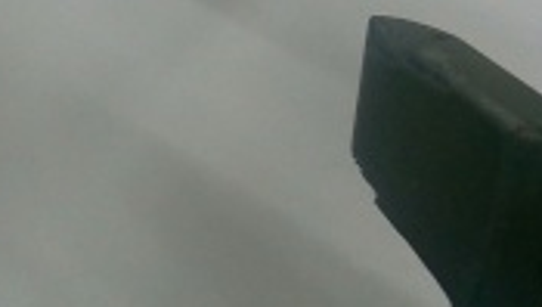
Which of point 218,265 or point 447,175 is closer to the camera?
point 447,175

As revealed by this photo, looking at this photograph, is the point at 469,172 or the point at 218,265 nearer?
the point at 469,172

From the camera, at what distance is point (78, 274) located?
0.132 metres

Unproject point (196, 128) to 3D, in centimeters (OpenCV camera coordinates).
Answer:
(-1.7, -0.5, 14.9)

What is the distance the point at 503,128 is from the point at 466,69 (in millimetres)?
12

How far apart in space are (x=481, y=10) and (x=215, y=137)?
0.075 metres

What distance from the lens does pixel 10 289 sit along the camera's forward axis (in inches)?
5.02

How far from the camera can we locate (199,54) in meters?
0.156

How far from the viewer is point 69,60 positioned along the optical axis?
150 mm

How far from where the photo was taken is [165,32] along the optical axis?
0.157 meters

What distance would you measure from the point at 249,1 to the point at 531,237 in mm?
100

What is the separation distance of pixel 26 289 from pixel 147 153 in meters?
0.038

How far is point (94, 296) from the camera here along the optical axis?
13.1cm

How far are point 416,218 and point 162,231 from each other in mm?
60

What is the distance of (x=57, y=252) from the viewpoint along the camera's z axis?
13.2 cm

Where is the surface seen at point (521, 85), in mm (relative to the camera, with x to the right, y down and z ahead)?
(29, -8, 87)

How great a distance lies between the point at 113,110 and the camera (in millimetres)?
147

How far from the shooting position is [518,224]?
3.21 inches

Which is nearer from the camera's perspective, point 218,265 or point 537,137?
point 537,137

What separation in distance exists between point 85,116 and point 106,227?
2.6 cm

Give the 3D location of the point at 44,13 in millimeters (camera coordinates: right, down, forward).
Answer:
(-54, -33, 153)
